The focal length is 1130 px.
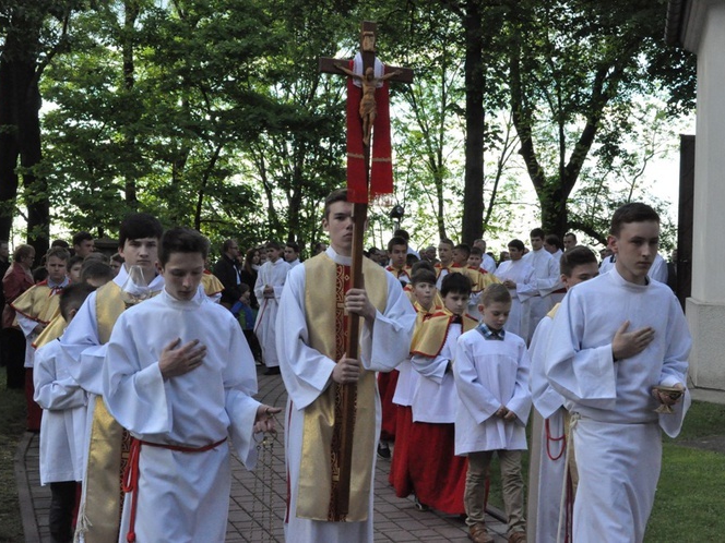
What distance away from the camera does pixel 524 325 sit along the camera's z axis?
19.7 meters

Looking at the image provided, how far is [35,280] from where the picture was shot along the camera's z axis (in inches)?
543

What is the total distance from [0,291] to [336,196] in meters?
12.9

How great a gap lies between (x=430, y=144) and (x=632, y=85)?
62.5ft

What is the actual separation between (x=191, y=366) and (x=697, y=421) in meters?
8.06

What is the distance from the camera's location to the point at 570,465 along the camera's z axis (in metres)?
5.95

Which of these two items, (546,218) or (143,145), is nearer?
(143,145)

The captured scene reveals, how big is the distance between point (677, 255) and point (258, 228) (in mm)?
12613

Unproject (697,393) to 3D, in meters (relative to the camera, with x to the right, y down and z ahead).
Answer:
(3.88, 1.41, 13.12)

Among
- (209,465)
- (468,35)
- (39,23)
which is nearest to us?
(209,465)

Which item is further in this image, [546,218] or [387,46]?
[546,218]

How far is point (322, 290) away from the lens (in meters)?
6.27

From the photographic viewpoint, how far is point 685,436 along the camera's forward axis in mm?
11181

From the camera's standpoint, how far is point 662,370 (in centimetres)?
551

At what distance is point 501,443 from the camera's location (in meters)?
7.81

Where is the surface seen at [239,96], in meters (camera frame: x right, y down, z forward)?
(-2.55, -3.64, 23.49)

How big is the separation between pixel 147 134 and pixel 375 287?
15.9 m

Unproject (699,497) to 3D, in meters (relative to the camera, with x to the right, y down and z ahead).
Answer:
(2.55, 1.71, 8.54)

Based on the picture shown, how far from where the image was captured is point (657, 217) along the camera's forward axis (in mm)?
5575

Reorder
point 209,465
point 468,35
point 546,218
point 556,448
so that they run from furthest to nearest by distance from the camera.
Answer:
point 546,218 > point 468,35 > point 556,448 > point 209,465

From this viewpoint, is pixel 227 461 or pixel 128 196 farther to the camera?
pixel 128 196

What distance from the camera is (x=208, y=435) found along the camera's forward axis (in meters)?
5.02

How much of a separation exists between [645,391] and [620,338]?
31 centimetres
